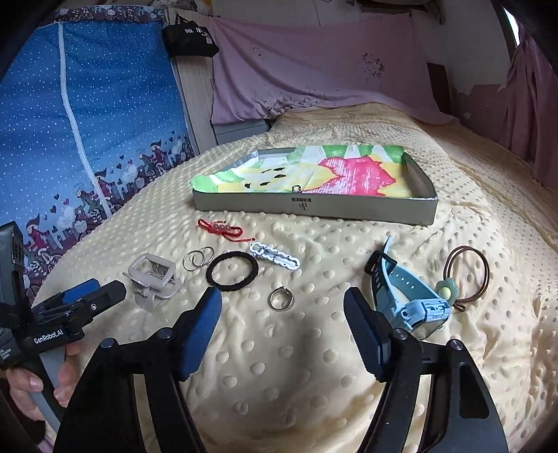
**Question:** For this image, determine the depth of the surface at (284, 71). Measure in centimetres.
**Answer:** approx. 125.7 centimetres

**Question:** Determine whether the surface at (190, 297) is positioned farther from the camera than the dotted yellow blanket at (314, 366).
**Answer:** yes

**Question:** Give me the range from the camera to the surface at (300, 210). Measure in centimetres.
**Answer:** approx. 25.7 centimetres

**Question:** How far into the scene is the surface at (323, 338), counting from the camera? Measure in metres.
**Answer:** approx. 0.129 metres

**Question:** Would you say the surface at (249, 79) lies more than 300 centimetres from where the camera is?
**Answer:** no

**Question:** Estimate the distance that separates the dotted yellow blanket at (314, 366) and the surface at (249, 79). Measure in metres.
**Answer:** approx. 1.729 metres

